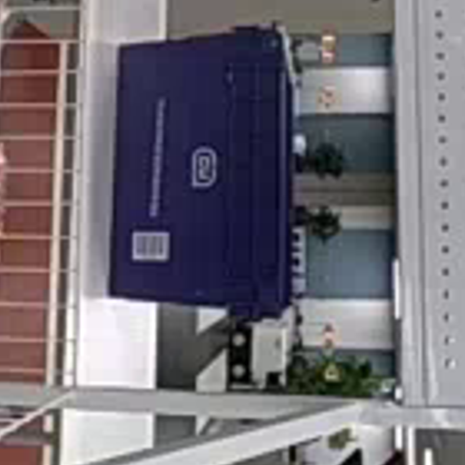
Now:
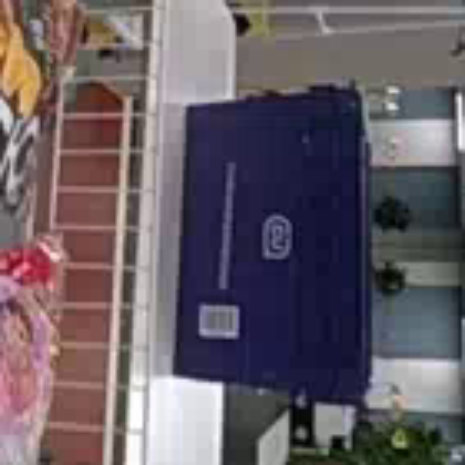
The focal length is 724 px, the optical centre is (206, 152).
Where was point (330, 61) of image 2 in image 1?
[262, 6]
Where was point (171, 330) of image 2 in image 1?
[105, 253]
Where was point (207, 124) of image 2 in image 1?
[138, 62]
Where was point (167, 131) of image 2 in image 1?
[100, 69]
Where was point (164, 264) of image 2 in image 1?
[98, 196]
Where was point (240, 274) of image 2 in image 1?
[170, 202]
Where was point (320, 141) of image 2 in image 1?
[242, 75]
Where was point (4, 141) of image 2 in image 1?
out of view
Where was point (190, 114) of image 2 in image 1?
[122, 53]
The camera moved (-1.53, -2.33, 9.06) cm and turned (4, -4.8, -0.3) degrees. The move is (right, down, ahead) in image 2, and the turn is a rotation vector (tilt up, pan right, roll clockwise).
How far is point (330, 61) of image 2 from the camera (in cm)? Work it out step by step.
Same point in image 1: (262, 6)
Lens distortion: small
Corrected for the turn = (262, 6) rotated by (-4, 4.8, 0.3) degrees = (323, 57)
Shift in x = 323 - 330 = -7 px, too small to triangulate
Depth by eye ≈ 258.9 cm
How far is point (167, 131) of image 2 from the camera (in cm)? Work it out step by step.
Same point in image 1: (100, 69)
Lens distortion: small
Corrected for the turn = (100, 69) rotated by (-4, 4.8, 0.3) degrees = (162, 120)
Shift in y = 120 - 131 = -11 px
Pixels from centre = 120 - 152 = -32 px
Depth = (focal length * move down - pixels from centre * move ahead) / shift = (724 * (-2.33) - (-32) * 9.06) / (-11) = (-1686.92 - (-289.92)) / (-11) = -1397 / (-11) = 127.0 cm
